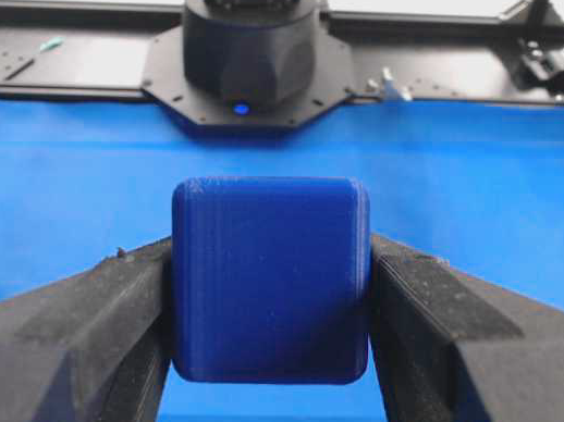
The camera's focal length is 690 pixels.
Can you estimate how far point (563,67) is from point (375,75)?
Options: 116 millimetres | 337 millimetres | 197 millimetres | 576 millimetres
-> 197 millimetres
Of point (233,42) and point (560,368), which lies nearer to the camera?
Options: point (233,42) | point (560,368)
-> point (560,368)
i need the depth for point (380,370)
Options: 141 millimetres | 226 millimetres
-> 141 millimetres
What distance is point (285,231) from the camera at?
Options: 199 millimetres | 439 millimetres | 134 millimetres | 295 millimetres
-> 134 millimetres
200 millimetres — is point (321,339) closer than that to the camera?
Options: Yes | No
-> Yes
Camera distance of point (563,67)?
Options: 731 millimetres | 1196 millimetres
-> 731 millimetres
